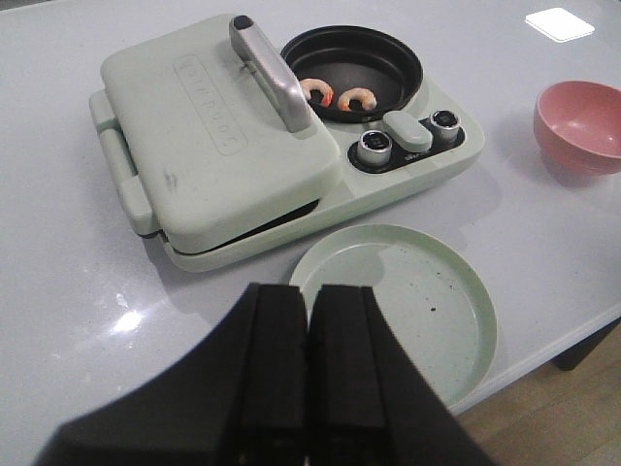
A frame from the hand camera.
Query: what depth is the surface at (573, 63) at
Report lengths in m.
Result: 0.706 m
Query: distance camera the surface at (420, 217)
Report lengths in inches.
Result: 20.2 in
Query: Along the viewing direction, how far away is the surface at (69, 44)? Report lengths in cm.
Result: 68.8 cm
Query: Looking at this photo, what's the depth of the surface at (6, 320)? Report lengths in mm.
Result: 423 mm
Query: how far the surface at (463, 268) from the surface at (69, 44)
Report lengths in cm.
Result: 61.8 cm
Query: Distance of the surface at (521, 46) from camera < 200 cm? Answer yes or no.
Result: yes
